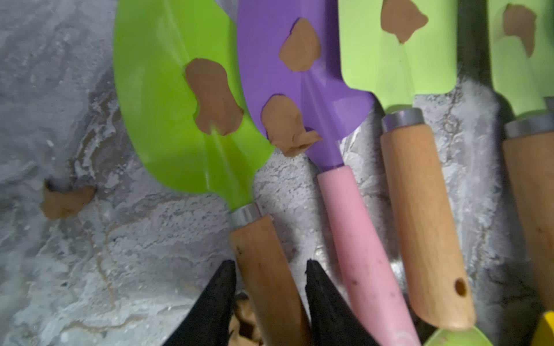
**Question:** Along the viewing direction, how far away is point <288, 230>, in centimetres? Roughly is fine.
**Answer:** Around 11 cm.

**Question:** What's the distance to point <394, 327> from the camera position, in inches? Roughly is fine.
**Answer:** Around 3 in.

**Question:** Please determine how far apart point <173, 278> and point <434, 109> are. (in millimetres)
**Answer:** Around 171 mm.

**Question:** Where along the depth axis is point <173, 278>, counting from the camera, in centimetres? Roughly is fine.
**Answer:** Around 11 cm.

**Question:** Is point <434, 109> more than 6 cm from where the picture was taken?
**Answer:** Yes.

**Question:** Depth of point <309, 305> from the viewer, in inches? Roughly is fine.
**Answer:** Around 3 in.

